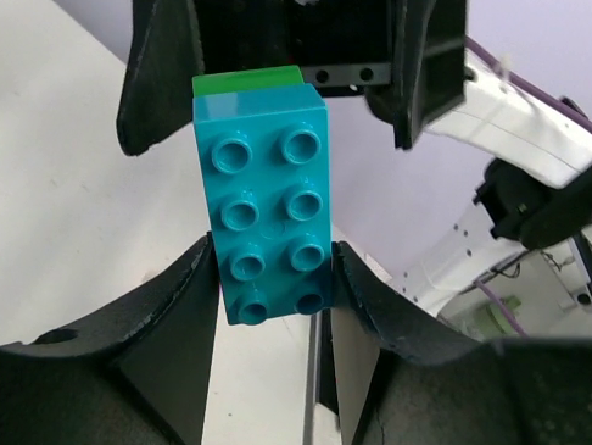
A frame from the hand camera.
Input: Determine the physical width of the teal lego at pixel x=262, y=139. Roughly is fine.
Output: 3 centimeters
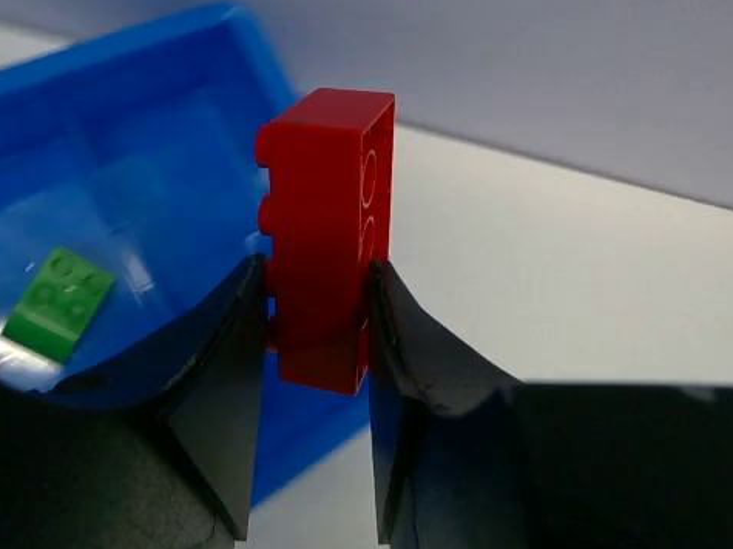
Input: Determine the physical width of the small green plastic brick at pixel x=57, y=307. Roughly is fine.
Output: 3 centimeters
